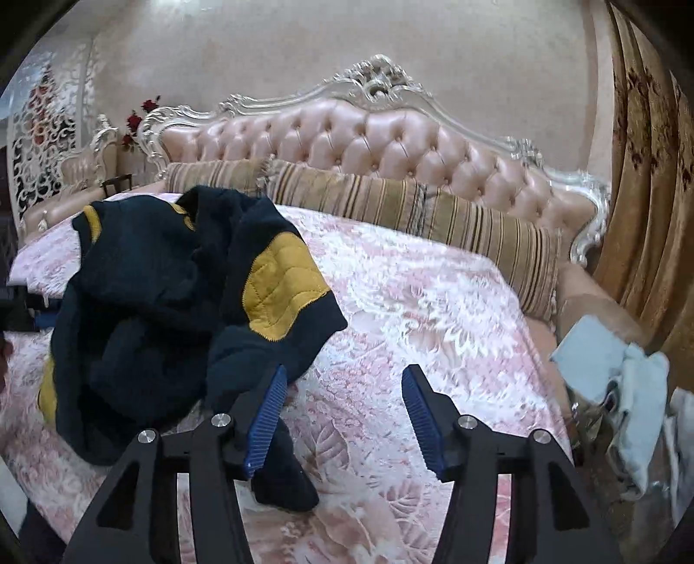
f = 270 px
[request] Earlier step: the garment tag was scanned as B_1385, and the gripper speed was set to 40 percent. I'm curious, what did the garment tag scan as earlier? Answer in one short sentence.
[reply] The garment tag was scanned as B_1385.
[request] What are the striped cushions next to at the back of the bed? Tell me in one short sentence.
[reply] The striped cushions are next to the tufted headboard.
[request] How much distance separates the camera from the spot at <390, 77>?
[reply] roughly 0.820 m
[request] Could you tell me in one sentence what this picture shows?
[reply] A two-fingered gripper is in front of an ornate bed with a floral cover, where a dark garment is bunched up on the left side.
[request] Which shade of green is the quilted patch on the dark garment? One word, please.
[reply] Yellow
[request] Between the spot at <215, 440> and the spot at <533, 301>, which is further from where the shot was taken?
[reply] the spot at <533, 301>
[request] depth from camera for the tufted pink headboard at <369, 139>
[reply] roughly 0.846 m
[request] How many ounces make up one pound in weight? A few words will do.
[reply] Sixteen ounces
